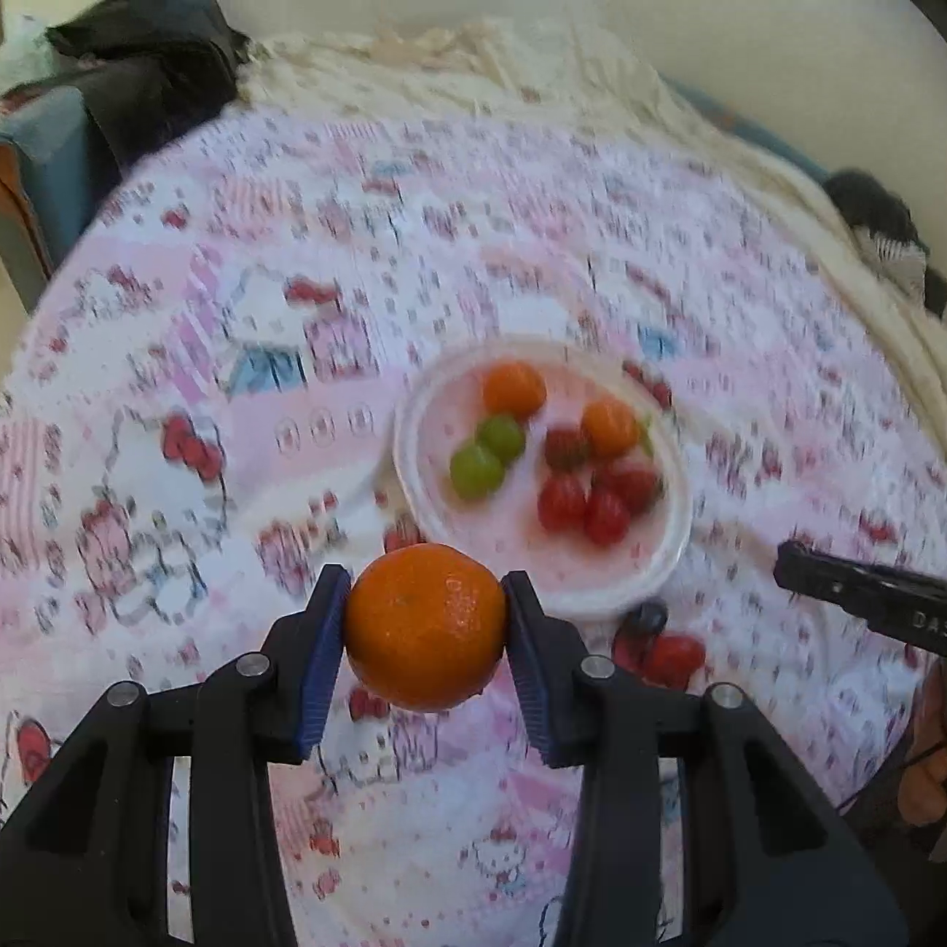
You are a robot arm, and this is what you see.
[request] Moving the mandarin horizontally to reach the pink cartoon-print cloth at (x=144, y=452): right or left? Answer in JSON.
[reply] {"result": "left"}
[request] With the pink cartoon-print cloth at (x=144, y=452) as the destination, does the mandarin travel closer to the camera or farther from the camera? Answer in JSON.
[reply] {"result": "farther"}
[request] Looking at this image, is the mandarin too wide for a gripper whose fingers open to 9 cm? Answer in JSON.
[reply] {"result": false}
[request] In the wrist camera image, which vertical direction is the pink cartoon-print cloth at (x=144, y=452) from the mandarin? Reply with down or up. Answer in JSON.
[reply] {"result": "up"}
